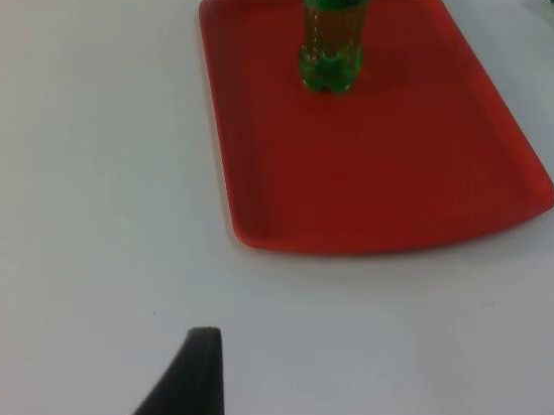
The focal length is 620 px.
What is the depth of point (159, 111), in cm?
58.1
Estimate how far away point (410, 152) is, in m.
0.53
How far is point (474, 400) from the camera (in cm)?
39.7
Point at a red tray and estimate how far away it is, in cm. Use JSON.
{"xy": [414, 160], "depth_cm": 52.7}
